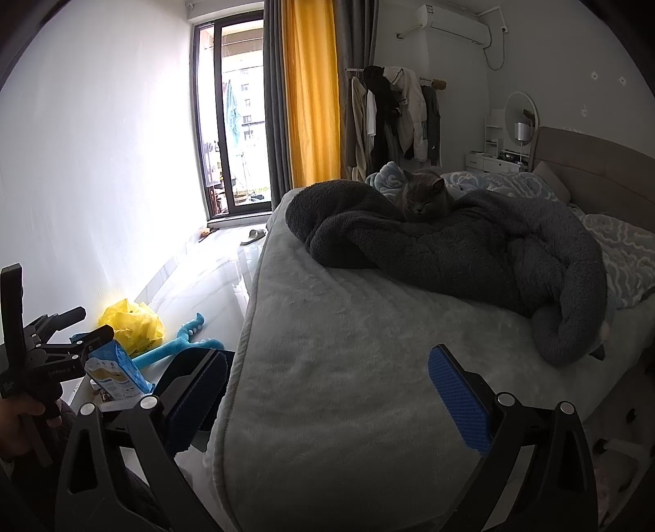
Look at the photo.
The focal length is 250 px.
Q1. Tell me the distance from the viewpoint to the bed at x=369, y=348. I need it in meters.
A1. Around 0.3 meters

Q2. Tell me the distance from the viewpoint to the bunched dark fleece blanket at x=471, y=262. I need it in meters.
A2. Around 0.4 meters

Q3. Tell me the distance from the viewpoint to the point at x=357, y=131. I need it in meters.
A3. Around 1.7 meters

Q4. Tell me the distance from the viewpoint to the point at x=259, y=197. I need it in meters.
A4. Around 2.5 meters

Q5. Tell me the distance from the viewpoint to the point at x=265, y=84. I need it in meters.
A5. Around 1.5 meters

